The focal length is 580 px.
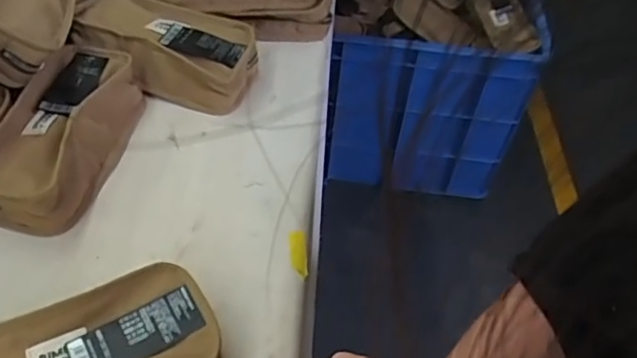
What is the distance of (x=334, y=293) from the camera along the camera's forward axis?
1.312 meters

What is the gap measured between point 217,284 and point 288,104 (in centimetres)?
20.6

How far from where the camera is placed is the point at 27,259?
458 millimetres

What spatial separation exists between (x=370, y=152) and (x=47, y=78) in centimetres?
89.8

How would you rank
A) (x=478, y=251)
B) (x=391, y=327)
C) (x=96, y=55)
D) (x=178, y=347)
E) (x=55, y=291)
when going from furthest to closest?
(x=478, y=251), (x=391, y=327), (x=96, y=55), (x=55, y=291), (x=178, y=347)

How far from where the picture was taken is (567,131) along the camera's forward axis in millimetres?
1445

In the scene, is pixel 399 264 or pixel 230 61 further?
pixel 399 264

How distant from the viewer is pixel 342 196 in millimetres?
1423

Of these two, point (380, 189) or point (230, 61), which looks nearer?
point (230, 61)

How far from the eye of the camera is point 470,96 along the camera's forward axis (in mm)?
1239

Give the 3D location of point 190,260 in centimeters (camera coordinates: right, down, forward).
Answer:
(-10.2, 6.5, 45.6)

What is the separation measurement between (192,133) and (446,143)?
35.25 inches

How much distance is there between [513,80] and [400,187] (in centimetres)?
37.7

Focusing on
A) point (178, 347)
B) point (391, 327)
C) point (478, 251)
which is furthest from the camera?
point (478, 251)

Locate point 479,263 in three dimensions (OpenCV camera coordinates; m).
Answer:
(0.384, 0.202, 1.391)

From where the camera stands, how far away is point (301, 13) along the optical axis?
0.634 metres

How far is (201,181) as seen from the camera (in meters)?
0.515

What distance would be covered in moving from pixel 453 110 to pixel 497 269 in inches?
15.86

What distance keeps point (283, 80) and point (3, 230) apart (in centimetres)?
30.1

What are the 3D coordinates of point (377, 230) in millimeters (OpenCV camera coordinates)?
(143, 125, 1414)

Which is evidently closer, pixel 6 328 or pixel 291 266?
pixel 6 328

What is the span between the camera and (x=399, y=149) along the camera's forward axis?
4.461 ft

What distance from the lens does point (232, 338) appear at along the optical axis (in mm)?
412
